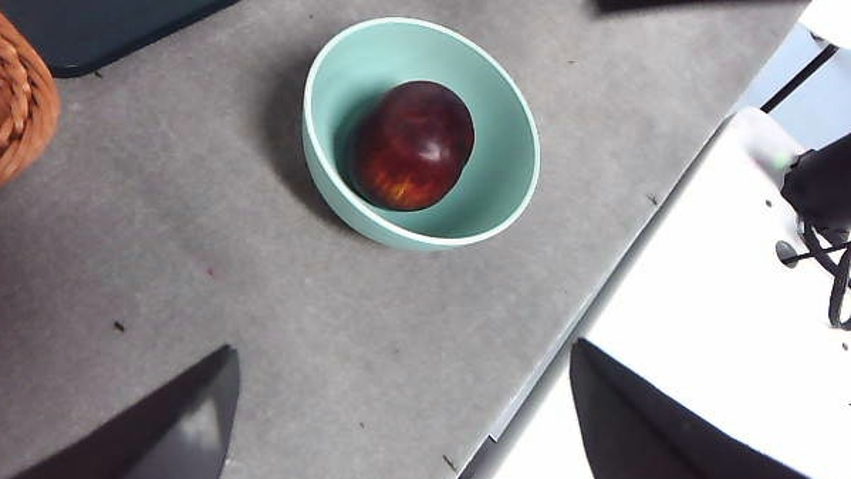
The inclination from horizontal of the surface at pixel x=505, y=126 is 74°.
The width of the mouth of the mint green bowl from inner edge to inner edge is 11.5 cm.
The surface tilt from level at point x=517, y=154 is 69°.
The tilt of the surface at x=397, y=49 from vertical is 12°.
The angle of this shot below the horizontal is 59°.
